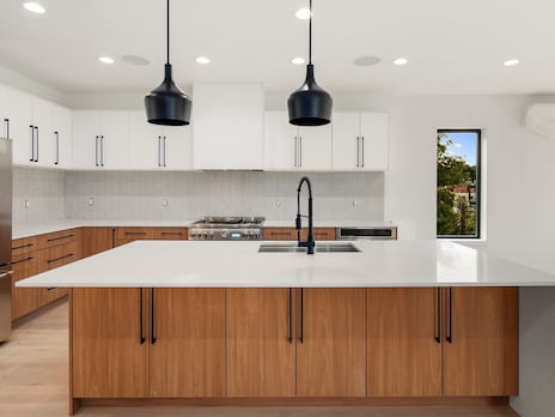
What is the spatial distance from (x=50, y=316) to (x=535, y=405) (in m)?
4.14

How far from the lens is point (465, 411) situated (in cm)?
216

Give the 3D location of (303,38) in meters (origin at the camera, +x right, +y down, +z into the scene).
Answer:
(0.21, -1.36, 2.95)

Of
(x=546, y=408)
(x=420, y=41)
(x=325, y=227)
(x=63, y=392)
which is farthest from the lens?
(x=325, y=227)

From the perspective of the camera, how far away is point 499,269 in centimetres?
188

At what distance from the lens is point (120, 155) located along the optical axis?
4524 millimetres

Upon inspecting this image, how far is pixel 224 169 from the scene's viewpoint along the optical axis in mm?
4382

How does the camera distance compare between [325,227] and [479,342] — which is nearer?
[479,342]

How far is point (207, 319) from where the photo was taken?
2117 mm

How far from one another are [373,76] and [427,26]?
1.18 m

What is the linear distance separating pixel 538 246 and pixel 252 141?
3.77m

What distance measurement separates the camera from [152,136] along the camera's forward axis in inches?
177

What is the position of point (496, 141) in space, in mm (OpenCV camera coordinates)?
(2754, -835, 4575)

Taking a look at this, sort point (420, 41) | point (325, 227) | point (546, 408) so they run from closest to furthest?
point (546, 408), point (420, 41), point (325, 227)

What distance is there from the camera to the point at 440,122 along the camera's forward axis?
15.2 feet

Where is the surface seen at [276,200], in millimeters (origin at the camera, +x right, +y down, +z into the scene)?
(-3, -106, 4833)

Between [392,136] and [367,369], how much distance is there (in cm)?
328

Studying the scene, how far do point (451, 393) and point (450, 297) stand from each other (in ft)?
1.80

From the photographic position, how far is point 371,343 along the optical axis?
211 centimetres

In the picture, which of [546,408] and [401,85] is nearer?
[546,408]

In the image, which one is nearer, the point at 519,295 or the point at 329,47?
the point at 519,295

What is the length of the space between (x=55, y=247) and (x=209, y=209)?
175 centimetres

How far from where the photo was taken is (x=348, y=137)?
14.4 feet
